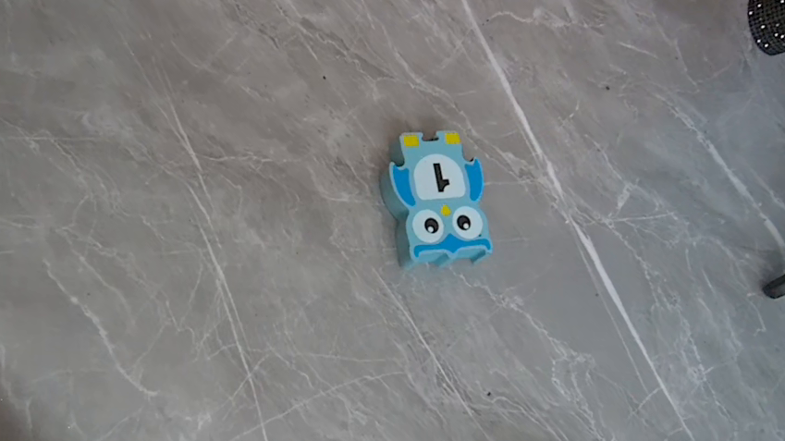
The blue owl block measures 2.1 inches across.
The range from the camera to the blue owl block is 13.4 inches.
